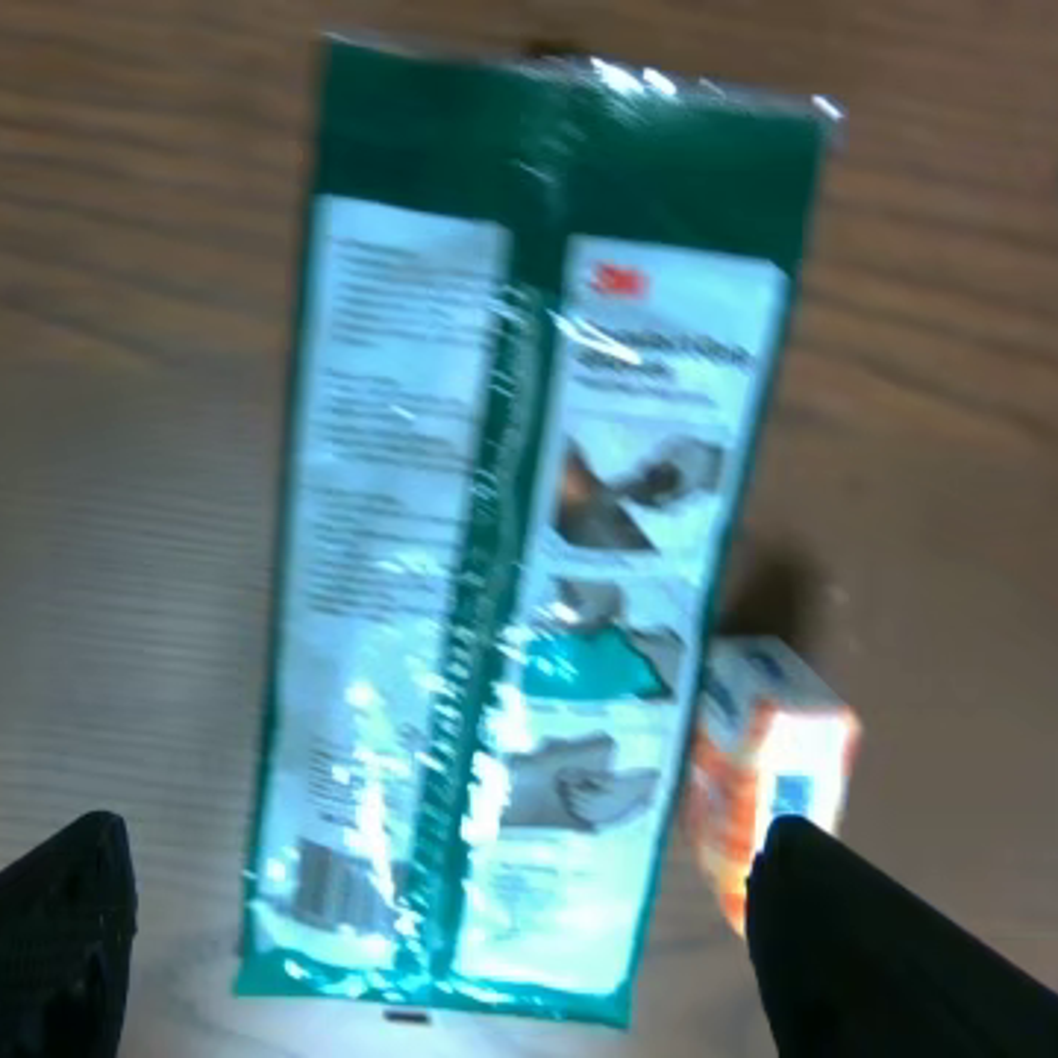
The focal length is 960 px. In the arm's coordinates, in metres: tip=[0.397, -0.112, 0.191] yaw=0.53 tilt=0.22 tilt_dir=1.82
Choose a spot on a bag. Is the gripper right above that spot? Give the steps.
Bag: at (559, 207)
Where the gripper would land: (389, 489)
Error right in the picture ~ 0.047 m
Error up in the picture ~ 0.079 m
Picture right, in the arm's axes = (cos(yaw), sin(yaw)) = (cos(0.53), sin(0.53)) = (0.863, 0.506)
Picture up, in the arm's axes = (-sin(yaw), cos(yaw)) = (-0.506, 0.863)
Move = error right * picture right + error up * picture up = 0.047 * (0.863, 0.506) + 0.079 * (-0.506, 0.863) = (0.001, 0.092) m
New position = tip + move = (0.397, -0.112) + (0.001, 0.092) = (0.398, -0.020) m
Distance to move = sqrt(0.001**2 + 0.092**2) = 0.092 m
Lined up (within 0.02 m)? 0.092 >= 0.02, so no
